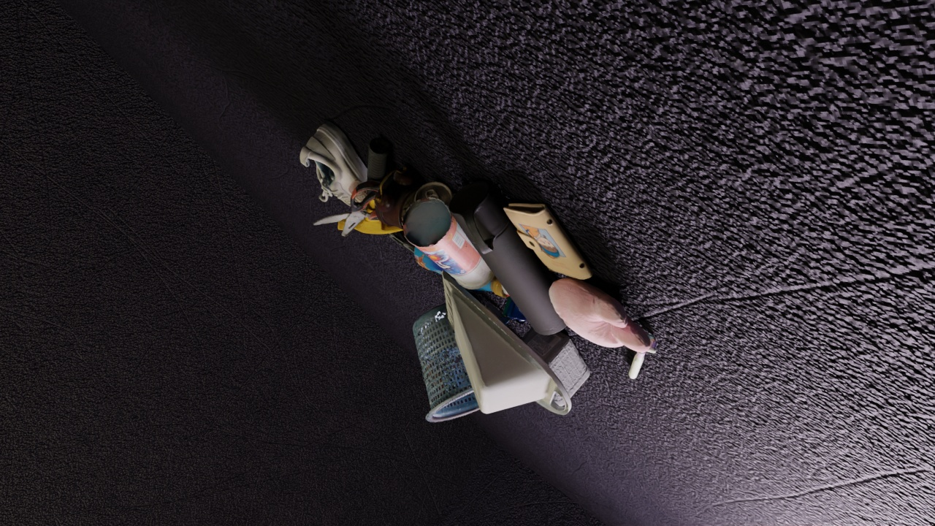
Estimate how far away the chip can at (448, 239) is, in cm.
95.1
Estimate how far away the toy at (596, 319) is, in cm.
85.0
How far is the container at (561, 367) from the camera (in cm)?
116.1
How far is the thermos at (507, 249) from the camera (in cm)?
89.1
